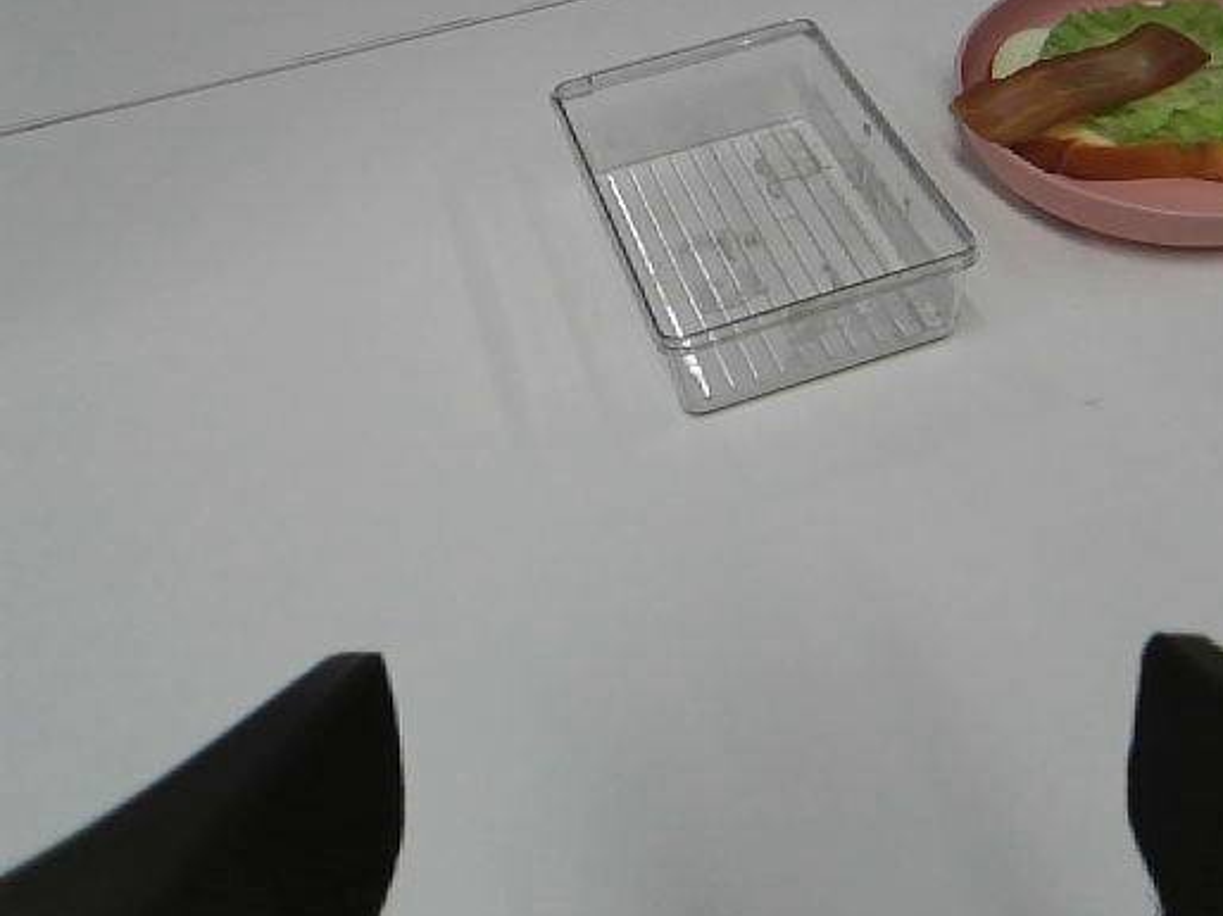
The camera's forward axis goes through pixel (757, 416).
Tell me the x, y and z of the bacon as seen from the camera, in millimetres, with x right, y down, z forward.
[143, -150, 535]

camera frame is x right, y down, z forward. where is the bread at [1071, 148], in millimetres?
[144, -123, 541]

